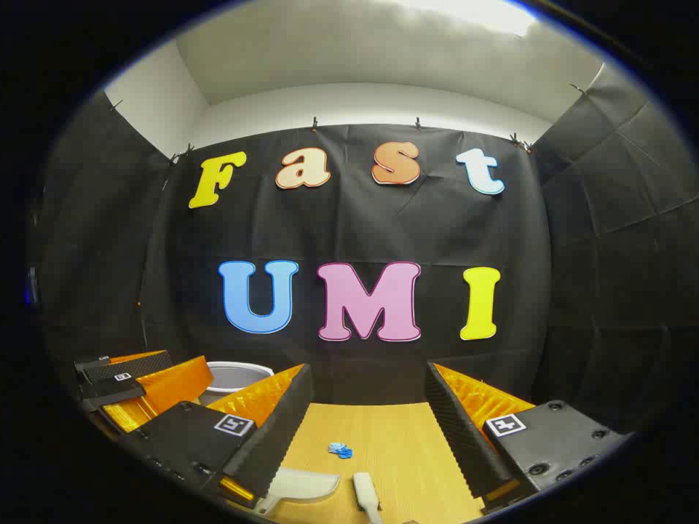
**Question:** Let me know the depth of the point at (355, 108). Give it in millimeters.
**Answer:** 868

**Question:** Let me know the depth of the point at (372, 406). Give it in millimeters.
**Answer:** 669

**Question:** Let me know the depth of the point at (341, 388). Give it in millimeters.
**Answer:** 682

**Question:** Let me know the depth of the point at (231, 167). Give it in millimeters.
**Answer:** 805

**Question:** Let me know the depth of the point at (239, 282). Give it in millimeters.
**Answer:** 742

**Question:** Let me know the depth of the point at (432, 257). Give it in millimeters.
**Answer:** 722

